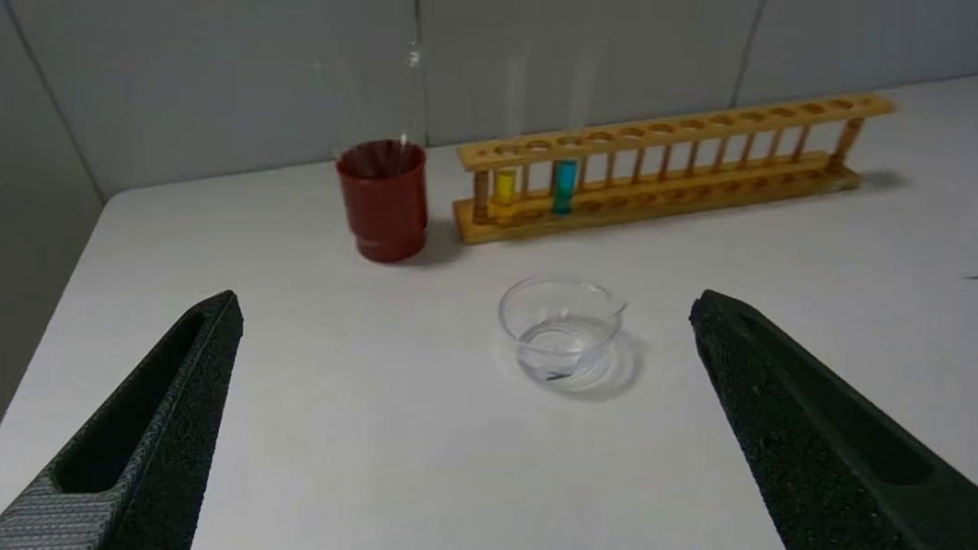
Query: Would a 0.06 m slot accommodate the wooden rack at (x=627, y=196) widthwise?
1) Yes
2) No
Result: 2
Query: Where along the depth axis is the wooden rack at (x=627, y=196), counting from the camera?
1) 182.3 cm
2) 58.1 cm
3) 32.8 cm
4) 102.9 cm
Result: 2
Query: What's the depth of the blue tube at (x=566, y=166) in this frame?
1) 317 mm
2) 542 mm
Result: 2
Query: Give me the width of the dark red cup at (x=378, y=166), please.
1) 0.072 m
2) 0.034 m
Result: 1
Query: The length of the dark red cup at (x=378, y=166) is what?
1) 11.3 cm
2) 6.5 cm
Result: 1
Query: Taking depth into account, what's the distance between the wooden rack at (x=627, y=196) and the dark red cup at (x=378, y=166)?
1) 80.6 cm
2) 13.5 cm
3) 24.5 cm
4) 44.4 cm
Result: 3
